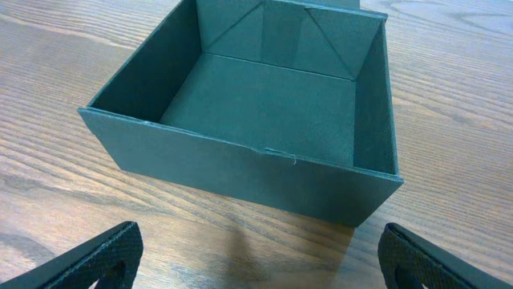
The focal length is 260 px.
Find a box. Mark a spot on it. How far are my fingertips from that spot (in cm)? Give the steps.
Where the fingertips would meet: at (256, 237), depth ≈ 9.5 cm
Box: at (241, 111), depth ≈ 27.2 cm
Ahead = object depth - fingertip depth = 27.2 - 9.5 = 17.7 cm
Right of the fingertips ≈ -1.7 cm
Down from the fingertips ≈ -6.9 cm
Straight-line distance = sqrt(ahead^2 + right^2 + down^2) = sqrt(17.7^2 + (-1.7)^2 + (-6.9)^2) = 19.1 cm
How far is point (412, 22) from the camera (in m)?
0.396
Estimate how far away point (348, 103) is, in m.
0.284
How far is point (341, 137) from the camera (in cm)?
25.6
